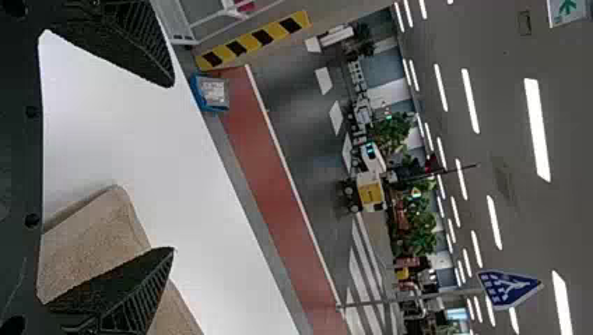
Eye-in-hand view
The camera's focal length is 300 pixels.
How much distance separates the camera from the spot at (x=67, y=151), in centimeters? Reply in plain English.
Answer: The range from the camera to the spot at (x=67, y=151) is 25.8 centimeters.
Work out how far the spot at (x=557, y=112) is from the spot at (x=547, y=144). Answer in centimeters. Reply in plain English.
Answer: Measured in 3D, the distance from the spot at (x=557, y=112) to the spot at (x=547, y=144) is 49.9 centimeters.
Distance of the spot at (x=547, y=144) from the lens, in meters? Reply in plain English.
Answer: From where the picture was taken, the spot at (x=547, y=144) is about 3.383 meters away.
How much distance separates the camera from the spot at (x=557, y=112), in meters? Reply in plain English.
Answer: The camera sees the spot at (x=557, y=112) at a depth of 3.034 meters.
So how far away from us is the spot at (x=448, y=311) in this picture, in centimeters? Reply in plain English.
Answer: From the lens, the spot at (x=448, y=311) is about 982.1 centimeters away.
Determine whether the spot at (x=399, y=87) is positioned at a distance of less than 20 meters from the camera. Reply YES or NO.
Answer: YES
